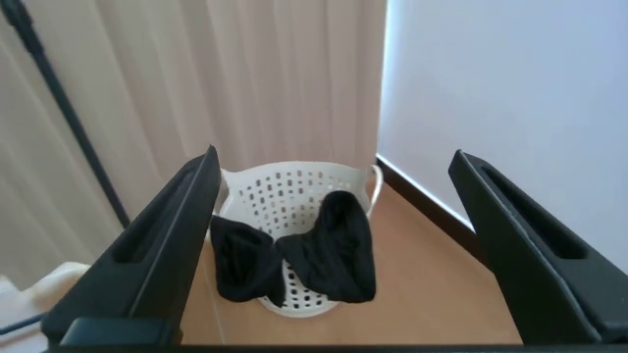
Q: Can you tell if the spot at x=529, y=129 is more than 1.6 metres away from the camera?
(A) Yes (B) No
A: B
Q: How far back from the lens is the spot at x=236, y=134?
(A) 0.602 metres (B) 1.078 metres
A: B
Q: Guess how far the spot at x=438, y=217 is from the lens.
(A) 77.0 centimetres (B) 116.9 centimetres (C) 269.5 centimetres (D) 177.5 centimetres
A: B
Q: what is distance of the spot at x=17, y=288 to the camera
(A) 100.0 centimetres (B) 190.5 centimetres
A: A
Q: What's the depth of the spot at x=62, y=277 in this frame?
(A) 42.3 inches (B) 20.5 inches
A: A
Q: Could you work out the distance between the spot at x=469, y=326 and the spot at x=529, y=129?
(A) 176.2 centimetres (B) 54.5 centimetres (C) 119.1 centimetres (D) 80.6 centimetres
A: B
